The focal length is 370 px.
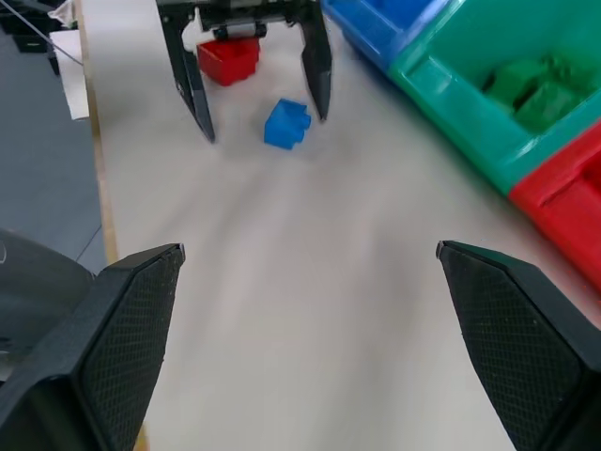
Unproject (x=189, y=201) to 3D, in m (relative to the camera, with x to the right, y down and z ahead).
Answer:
(-0.059, -0.012, 0.209)

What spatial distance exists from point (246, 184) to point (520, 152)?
0.151m

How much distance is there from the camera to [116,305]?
0.065 meters

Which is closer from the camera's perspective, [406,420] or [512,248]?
[406,420]

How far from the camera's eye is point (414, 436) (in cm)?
13.8

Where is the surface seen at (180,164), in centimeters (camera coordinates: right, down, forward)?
(-7.0, -3.6, 22.7)

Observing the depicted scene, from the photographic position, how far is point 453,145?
25.5cm

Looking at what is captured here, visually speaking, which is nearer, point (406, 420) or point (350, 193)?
point (406, 420)

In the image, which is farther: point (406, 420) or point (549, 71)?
point (549, 71)

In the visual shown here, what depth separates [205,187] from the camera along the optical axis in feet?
0.711

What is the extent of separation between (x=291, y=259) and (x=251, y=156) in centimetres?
8.1

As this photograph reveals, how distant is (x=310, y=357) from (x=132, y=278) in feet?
0.339

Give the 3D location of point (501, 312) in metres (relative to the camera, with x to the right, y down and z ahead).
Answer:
(0.041, 0.018, 0.074)

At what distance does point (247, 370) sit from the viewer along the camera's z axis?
0.151m

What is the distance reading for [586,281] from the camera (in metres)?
0.187

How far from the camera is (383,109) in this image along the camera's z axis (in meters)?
0.277

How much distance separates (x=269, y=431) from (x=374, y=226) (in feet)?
0.377

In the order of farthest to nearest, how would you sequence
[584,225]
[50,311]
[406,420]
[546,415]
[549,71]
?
[50,311] > [549,71] > [584,225] > [406,420] > [546,415]

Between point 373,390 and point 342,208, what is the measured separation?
0.100m

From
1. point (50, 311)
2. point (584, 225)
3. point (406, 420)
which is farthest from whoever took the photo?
point (50, 311)

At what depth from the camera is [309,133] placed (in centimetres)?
25.4

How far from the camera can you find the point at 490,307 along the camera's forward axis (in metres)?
0.078
